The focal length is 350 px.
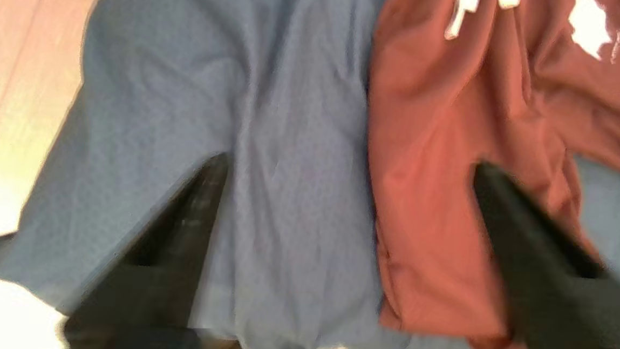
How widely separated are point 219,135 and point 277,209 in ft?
0.219

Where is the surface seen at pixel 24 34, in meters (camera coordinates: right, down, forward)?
(-0.594, -0.290, 0.749)

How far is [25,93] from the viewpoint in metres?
0.743

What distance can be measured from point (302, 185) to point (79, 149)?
161mm

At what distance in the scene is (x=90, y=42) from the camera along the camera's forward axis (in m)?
0.247

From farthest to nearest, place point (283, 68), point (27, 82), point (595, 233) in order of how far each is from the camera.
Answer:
point (27, 82) → point (595, 233) → point (283, 68)

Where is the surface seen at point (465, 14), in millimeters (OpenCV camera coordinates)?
(126, -130, 280)

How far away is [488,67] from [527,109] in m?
0.060

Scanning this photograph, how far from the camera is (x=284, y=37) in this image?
0.831 ft

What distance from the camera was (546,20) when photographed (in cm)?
31.9

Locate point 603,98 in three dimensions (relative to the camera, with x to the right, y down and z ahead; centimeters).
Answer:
(31.1, -8.1, 35.9)

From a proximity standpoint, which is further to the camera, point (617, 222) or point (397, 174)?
point (617, 222)

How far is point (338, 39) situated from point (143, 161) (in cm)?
16.9

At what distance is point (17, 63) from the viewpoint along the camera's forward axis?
0.743 metres

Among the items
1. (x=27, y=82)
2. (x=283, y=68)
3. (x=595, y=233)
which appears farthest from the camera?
(x=27, y=82)

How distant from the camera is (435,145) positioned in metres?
0.288

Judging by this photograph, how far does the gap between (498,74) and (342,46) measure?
0.482 feet

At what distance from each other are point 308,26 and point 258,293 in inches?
7.93

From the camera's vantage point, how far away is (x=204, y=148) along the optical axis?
0.819 ft

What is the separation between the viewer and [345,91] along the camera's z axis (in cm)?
26.7

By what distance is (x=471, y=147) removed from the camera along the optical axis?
1.009 feet

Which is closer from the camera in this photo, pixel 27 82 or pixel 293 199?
pixel 293 199

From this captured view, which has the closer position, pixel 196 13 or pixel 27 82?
pixel 196 13
